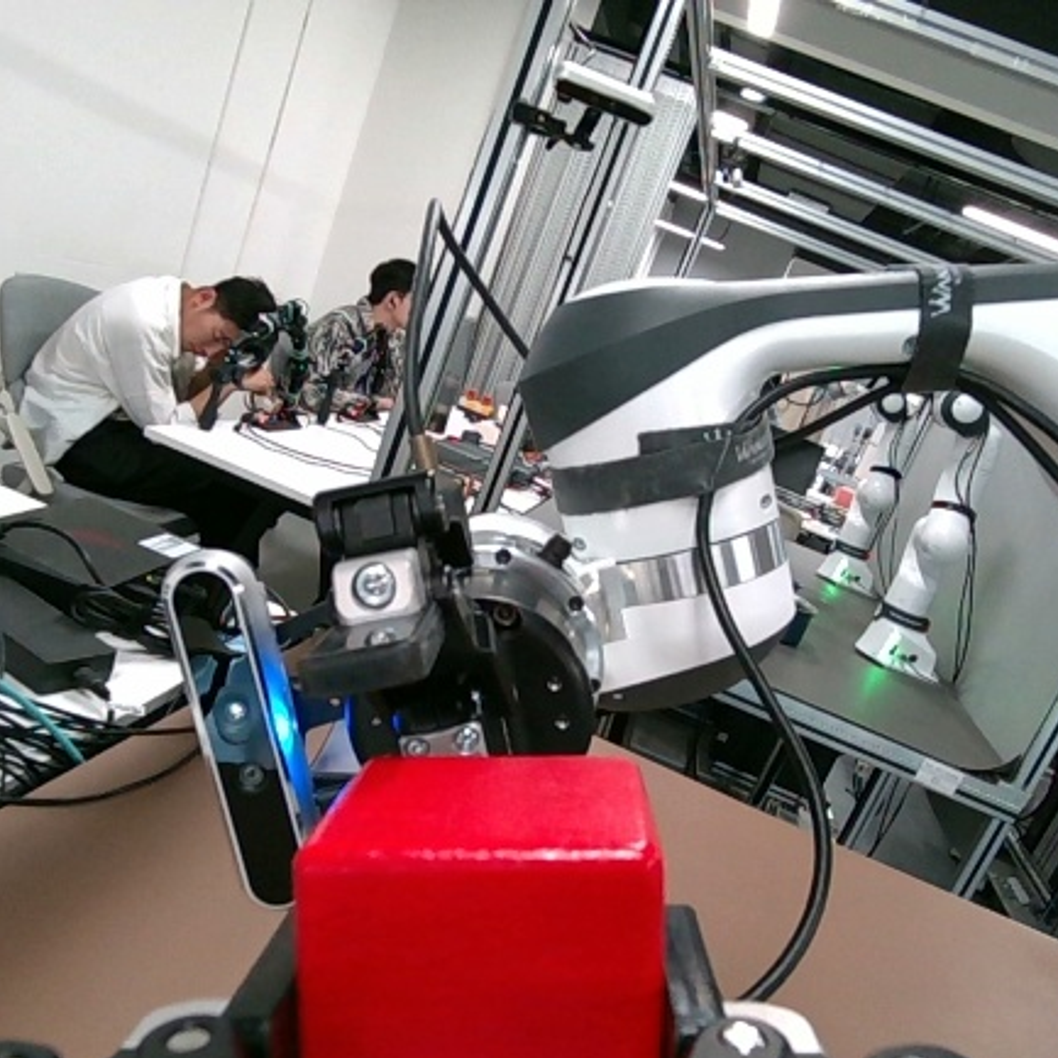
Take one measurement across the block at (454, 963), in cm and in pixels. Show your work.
Physical span ≈ 4.7 cm
Edge pixels: (296, 963), (665, 963)
Span in the image = 665 − 296 = 369 px
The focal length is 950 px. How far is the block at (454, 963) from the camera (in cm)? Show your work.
Distance from the camera = focal length × physical span / span in the image = 950 × 4.7 / 369 = 12.1 cm
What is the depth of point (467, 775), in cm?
14.6
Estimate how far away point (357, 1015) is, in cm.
12.0
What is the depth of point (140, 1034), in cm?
11.5
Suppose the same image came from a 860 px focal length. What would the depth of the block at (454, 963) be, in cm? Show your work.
Distance from the camera = focal length × physical span / span in the image = 860 × 4.7 / 369 = 11.0 cm
